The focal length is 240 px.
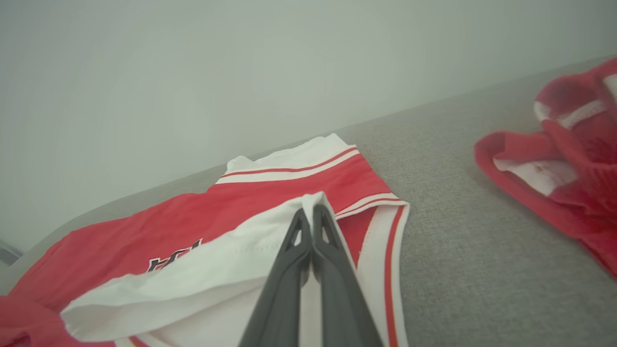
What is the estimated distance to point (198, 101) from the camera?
50.6 centimetres

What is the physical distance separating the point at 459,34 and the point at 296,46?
0.874ft

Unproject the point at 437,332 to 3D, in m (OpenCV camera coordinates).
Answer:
(0.056, 0.060, 0.100)

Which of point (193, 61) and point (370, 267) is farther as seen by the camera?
point (193, 61)

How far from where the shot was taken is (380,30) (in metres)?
0.385

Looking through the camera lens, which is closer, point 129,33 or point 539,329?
point 539,329

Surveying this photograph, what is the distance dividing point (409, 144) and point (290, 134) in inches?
13.29

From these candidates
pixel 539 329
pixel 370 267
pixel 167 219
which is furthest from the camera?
pixel 167 219

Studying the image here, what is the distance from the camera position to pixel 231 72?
0.461m

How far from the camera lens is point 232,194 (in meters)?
0.226

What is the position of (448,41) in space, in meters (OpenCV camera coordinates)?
(0.229, -0.243, 0.376)

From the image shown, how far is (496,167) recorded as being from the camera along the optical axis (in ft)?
0.461

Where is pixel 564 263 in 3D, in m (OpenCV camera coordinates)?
(0.115, 0.032, 0.100)

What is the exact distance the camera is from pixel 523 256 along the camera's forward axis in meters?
0.109

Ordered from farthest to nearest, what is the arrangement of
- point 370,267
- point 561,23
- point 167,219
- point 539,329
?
point 561,23 > point 167,219 > point 370,267 > point 539,329

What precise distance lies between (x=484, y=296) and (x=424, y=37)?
0.421m

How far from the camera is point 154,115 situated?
0.539m

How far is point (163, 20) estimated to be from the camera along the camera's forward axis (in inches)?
16.34

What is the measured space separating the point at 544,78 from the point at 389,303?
0.303 meters

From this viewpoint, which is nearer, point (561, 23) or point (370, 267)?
point (370, 267)

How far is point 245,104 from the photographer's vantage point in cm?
49.5

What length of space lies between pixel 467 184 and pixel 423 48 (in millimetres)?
341

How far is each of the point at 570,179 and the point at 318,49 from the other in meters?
0.405
